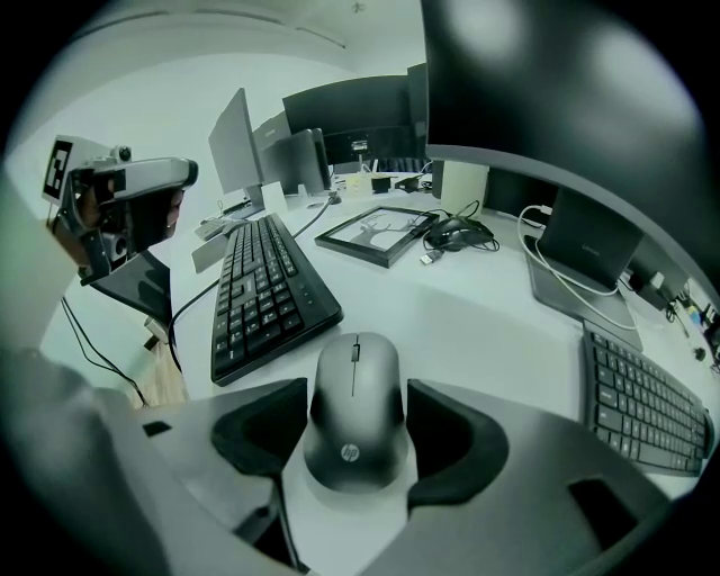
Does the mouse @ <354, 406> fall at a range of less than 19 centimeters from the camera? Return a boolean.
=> true
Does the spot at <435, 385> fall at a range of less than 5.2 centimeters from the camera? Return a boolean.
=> false
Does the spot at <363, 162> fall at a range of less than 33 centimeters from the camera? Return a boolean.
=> false
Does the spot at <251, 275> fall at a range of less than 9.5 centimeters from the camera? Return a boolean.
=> false
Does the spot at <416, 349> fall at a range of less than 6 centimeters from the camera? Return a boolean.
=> false
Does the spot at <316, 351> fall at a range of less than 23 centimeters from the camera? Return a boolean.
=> true
